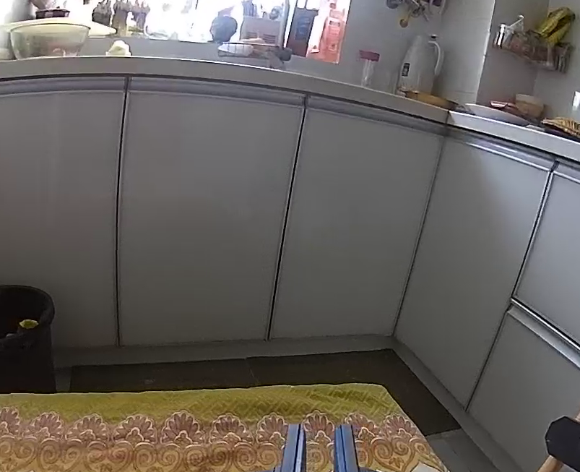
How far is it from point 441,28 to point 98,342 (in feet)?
5.366

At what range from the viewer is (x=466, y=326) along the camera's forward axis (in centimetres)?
103.7

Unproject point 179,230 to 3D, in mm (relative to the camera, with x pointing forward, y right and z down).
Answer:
(1023, -257, -19)

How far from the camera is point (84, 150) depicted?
891 millimetres

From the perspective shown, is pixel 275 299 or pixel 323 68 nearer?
pixel 275 299

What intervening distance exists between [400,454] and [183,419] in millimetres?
291

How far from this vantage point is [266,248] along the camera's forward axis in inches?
43.86

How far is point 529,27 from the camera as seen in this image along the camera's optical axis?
1.336 m

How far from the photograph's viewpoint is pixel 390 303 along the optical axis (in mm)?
1303

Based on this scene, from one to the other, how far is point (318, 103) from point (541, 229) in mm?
576

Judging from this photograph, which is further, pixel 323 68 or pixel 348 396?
pixel 323 68

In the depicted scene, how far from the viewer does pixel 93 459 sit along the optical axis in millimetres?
429

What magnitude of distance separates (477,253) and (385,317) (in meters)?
0.400

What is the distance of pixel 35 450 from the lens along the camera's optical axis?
420 mm

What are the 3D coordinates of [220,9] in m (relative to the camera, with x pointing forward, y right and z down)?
(1.461, -0.257, -0.832)

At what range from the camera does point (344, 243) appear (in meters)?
1.182

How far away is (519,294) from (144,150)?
87.8 cm

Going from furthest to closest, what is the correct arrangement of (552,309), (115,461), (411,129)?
1. (411,129)
2. (552,309)
3. (115,461)

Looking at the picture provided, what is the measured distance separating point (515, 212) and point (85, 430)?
0.925 meters

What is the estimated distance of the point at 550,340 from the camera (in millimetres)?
786

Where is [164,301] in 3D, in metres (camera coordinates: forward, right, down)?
(1.067, -0.312, 0.154)

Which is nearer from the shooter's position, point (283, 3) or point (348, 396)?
point (348, 396)

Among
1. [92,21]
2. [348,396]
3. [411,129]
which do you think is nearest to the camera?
[348,396]
